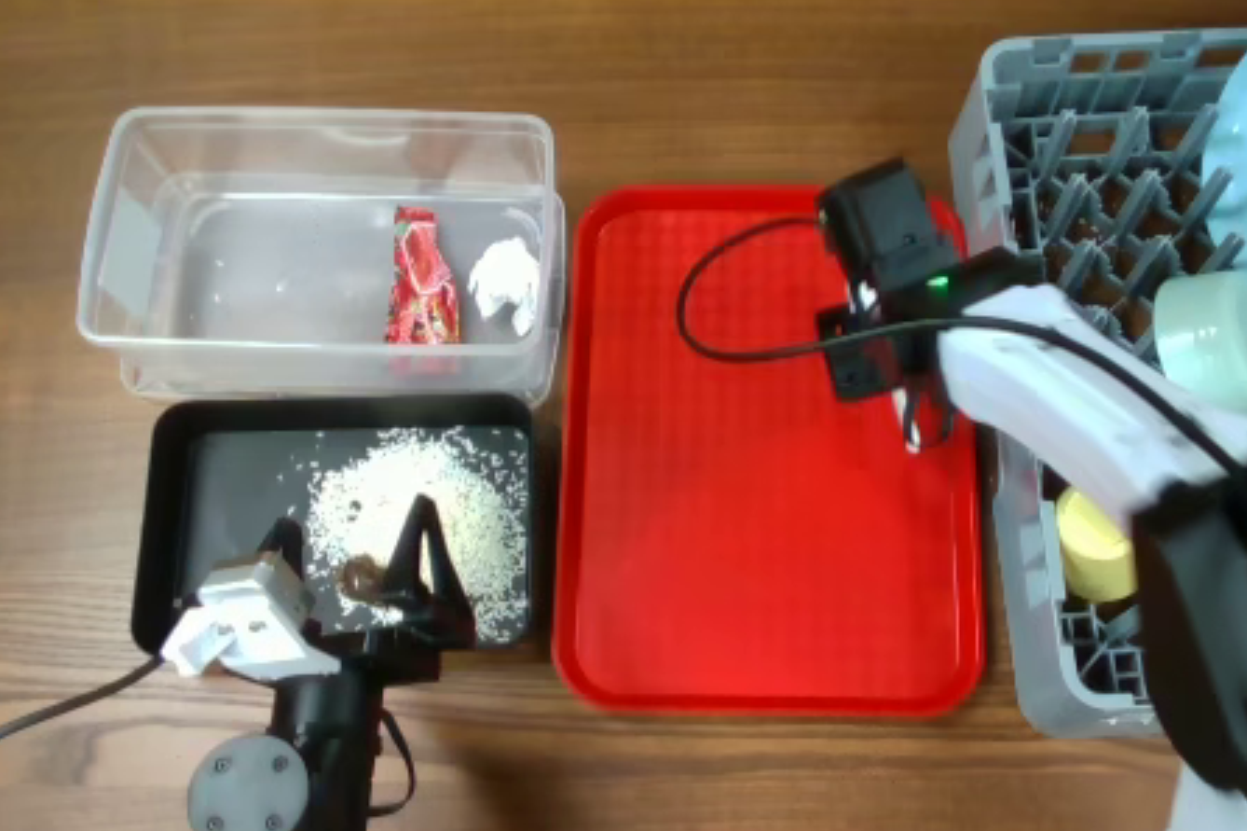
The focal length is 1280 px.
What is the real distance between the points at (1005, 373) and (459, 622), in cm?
32.8
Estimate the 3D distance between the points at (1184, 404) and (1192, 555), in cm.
9.5
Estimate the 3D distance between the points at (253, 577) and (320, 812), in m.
0.18
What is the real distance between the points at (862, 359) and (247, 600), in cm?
40.4
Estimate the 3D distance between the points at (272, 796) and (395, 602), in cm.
12.8
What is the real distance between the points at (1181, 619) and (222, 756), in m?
0.43
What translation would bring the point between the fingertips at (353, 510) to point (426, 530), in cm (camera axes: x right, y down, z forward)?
4.8, 1.1, -2.0
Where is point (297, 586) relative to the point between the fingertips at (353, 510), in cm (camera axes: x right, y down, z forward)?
-3.9, 4.6, 1.7
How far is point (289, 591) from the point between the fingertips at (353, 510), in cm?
6.5
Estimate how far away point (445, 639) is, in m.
0.72
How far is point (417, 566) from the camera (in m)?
0.69
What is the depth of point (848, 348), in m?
0.83
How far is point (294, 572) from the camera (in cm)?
77.0
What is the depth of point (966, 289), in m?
0.65
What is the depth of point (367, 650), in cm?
67.2
